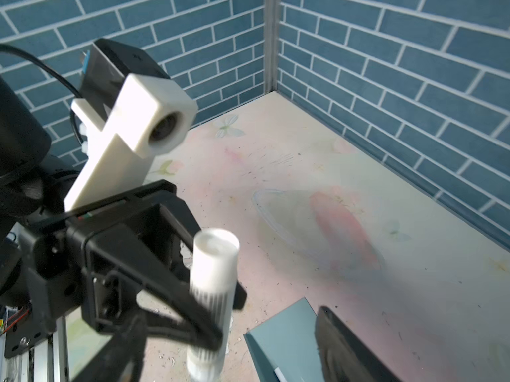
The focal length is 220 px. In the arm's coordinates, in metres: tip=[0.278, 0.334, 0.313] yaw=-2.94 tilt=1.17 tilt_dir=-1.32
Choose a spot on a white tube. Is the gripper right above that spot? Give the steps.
White tube: pixel (213, 276)
Where the gripper would land: (232, 334)
Offset right in the picture: about -0.006 m
Offset up in the picture: about 0.019 m
Picture right, in the arm's axes = (cos(yaw), sin(yaw)) = (cos(-2.94), sin(-2.94)) = (-0.980, -0.200)
Picture up, in the arm's axes = (-sin(yaw), cos(yaw)) = (0.200, -0.980)
Move = offset right * picture right + offset up * picture up = -0.006 * (-0.980, -0.200) + 0.019 * (0.200, -0.980) = (0.010, -0.017) m
Target = tip + move = (0.278, 0.334) + (0.010, -0.017) = (0.288, 0.317) m
Distance to move = sqrt(0.010^2 + (-0.017)^2) = 0.01972 m
Lined up (within 0.02 m)? 0.01972 < 0.02, so yes
